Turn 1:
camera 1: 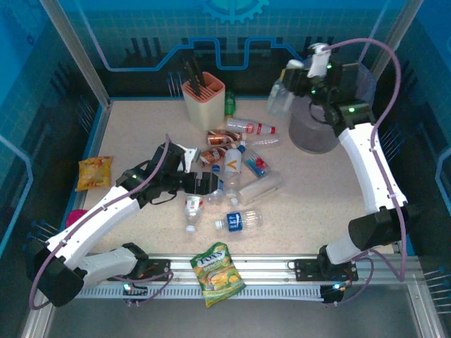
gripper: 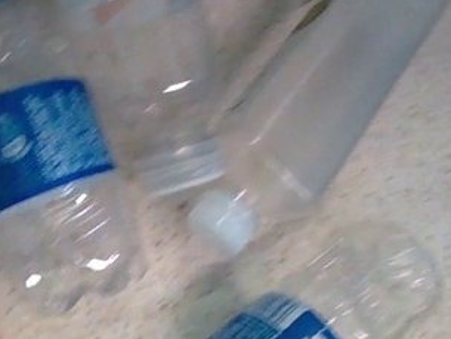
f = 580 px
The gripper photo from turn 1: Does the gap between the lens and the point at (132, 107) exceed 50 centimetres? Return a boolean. false
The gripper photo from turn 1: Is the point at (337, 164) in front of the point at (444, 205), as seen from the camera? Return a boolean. true
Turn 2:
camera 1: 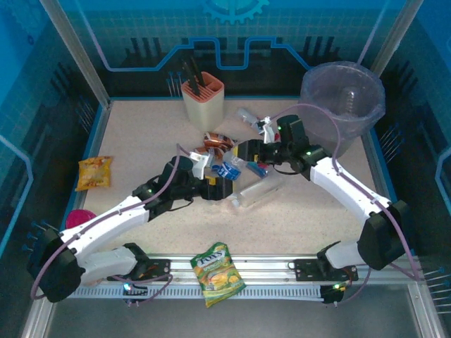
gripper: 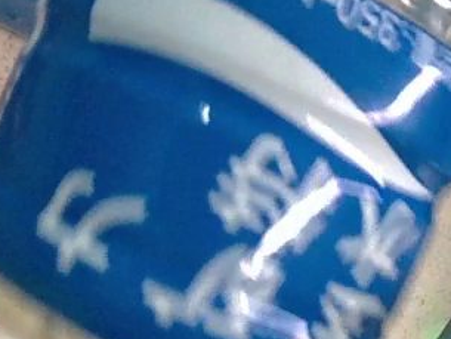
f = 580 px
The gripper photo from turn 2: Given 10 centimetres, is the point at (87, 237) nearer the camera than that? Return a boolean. true
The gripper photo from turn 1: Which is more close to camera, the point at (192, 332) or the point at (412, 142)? point at (192, 332)
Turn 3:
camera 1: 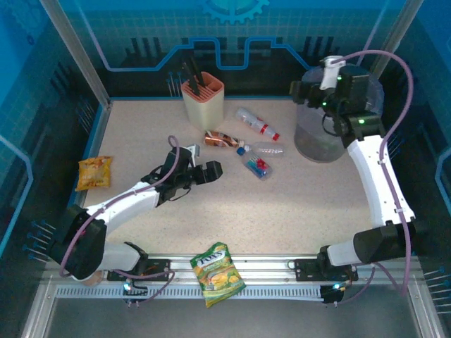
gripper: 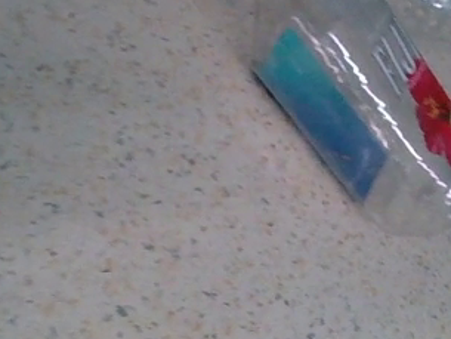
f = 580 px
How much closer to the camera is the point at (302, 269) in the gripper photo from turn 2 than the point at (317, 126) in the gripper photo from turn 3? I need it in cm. 19.3
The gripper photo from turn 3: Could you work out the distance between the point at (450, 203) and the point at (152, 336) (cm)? 14.3
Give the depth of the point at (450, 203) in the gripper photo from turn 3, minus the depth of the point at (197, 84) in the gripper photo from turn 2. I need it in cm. 19.3
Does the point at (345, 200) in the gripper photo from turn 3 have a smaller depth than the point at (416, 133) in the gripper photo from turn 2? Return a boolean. false
